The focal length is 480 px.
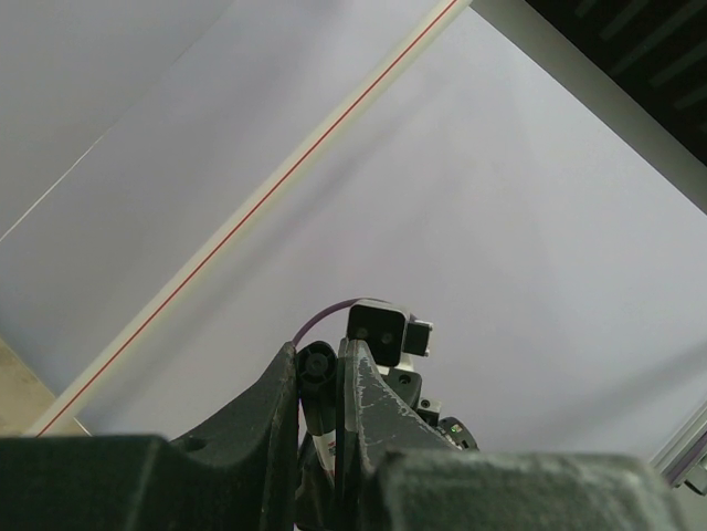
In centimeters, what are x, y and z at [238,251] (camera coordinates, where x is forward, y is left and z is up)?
(79.4, 19.3, 2.3)

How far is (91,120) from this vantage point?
30.67 inches

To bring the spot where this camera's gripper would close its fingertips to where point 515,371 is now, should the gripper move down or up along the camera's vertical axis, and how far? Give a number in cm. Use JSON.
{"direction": "down", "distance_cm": 14.4}

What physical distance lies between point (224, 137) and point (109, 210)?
0.766ft

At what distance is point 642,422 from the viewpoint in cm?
74.3

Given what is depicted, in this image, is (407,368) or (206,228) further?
(206,228)

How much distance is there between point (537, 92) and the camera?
2.642 feet

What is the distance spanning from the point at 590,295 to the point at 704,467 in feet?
1.026

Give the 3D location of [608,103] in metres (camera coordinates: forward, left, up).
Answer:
(2.663, -1.434, 0.911)

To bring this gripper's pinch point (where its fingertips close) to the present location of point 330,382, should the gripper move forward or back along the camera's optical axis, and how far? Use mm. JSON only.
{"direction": "back", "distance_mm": 29}

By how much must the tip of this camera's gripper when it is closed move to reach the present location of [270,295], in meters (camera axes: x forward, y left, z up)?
(0.636, 0.130, -0.025)

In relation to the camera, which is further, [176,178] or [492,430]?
[176,178]

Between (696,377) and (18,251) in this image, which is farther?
(18,251)

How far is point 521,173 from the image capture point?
31.16 inches

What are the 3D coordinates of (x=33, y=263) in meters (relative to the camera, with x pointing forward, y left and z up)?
(0.806, 0.549, 0.003)

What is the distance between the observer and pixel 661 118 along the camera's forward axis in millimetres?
2623

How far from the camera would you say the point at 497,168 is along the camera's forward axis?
79.3cm

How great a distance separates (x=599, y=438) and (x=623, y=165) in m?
0.447

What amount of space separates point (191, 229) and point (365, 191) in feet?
0.982

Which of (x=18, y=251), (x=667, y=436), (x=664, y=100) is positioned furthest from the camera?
(x=664, y=100)

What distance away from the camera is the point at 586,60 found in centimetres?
270.6

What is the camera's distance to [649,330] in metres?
0.758

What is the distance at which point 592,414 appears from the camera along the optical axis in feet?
2.452

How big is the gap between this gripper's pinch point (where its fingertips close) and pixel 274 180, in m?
0.350

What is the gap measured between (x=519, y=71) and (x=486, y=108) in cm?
8.9

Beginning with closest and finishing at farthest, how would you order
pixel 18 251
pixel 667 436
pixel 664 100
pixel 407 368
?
pixel 407 368 → pixel 667 436 → pixel 18 251 → pixel 664 100
